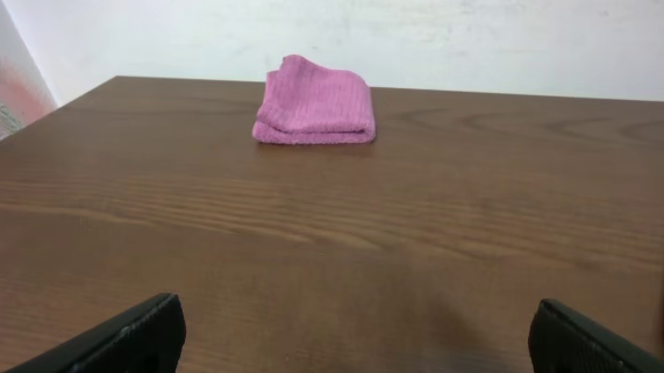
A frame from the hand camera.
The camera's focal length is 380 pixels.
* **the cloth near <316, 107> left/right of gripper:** left
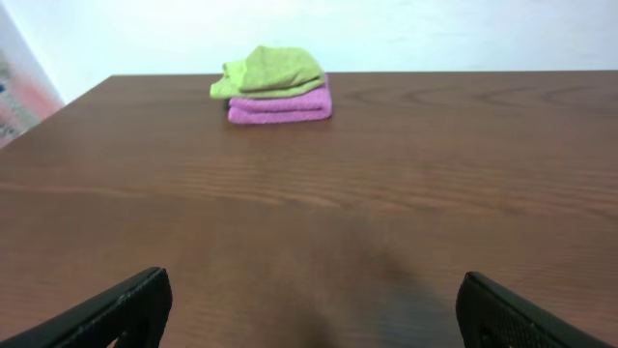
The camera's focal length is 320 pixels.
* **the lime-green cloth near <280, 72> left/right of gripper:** left
